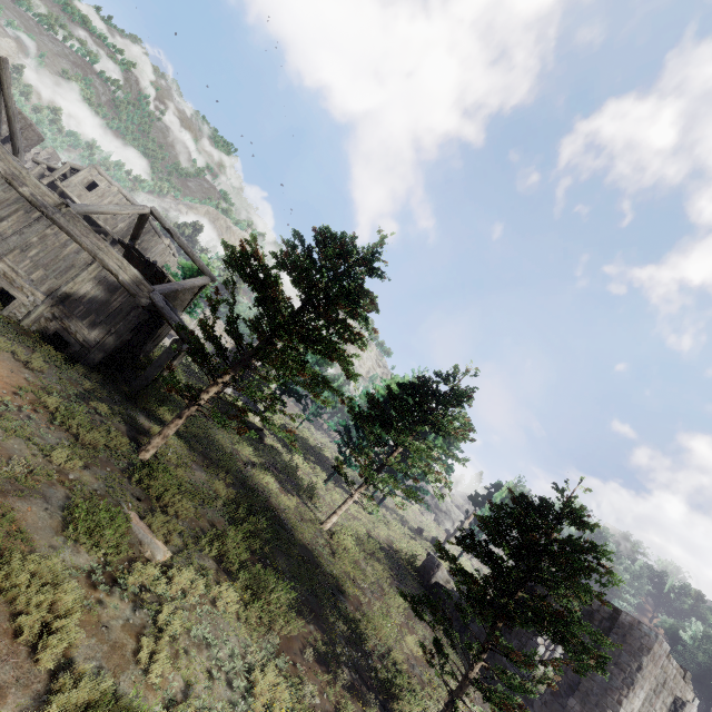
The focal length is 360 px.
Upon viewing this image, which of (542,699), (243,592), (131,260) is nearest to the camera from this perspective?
(243,592)

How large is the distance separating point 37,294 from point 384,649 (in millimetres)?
18137

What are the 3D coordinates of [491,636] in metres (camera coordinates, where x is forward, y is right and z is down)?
(8.79, 3.34, 6.94)

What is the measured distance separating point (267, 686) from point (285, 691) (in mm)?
497

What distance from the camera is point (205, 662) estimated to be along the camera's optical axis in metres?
6.59

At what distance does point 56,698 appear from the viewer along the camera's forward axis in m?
4.45

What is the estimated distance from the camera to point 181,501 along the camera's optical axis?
402 inches

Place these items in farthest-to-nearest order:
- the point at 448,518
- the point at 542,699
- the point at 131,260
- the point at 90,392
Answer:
1. the point at 448,518
2. the point at 131,260
3. the point at 542,699
4. the point at 90,392

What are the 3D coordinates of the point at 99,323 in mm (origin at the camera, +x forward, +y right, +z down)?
(14430, -10394, -1330)

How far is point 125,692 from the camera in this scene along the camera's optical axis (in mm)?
5312

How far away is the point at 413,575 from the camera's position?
21.4 metres

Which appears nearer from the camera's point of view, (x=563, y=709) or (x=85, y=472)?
(x=85, y=472)

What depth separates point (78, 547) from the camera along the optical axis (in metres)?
6.62

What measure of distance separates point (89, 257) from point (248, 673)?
1540 cm

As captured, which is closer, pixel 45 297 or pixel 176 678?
pixel 176 678

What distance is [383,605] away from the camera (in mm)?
14586

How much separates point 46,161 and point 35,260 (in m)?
25.2

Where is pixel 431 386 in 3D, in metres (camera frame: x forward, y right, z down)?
(19.89, 4.20, 1.71)

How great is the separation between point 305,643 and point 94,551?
5932 mm

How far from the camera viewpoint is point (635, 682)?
13367 mm

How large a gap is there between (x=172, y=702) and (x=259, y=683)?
1.92m

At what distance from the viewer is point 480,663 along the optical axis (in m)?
8.99

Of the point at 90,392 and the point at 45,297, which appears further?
the point at 45,297
